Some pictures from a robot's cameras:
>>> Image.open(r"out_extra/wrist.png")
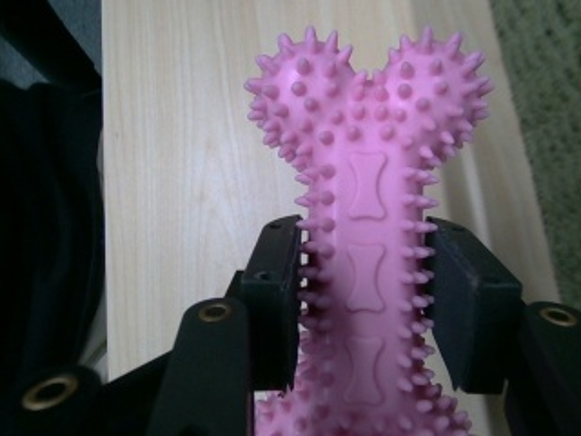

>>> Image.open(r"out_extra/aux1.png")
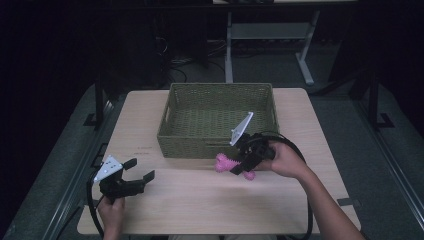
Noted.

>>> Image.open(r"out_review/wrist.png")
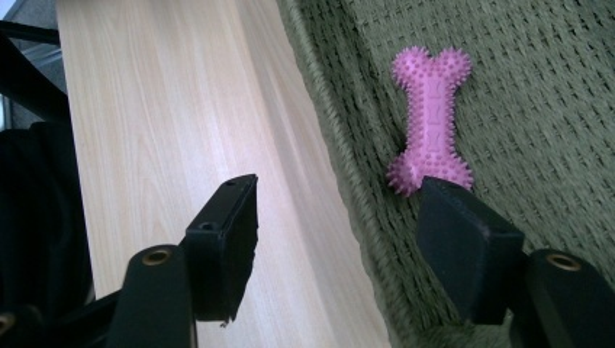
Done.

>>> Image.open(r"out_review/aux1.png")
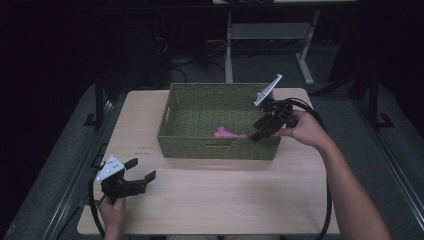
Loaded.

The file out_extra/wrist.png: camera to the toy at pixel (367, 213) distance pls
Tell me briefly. Somewhere near 7 centimeters.
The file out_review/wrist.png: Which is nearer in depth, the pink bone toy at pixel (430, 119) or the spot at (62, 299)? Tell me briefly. The pink bone toy at pixel (430, 119) is closest.
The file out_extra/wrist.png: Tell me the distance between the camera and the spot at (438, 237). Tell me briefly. About 8 centimeters from the camera.
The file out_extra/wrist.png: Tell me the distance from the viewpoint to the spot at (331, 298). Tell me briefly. The depth is 7 centimeters.
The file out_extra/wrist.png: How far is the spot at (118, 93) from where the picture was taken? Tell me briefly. Roughly 26 centimeters from the viewpoint.
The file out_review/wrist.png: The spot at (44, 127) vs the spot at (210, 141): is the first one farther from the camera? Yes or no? yes
